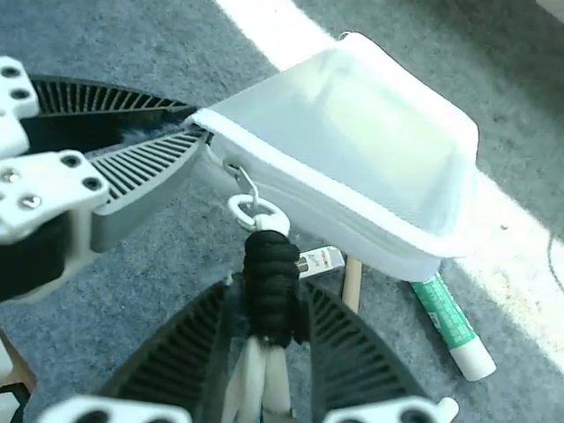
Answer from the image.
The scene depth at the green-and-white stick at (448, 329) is 25 cm.
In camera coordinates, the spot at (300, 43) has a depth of 33 cm.
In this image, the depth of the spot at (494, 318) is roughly 27 cm.
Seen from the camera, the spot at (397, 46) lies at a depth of 34 cm.
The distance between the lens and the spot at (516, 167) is 31 cm.
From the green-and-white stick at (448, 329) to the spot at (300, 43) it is 25 cm.
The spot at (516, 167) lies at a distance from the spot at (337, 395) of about 29 cm.
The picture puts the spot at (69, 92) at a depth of 14 cm.
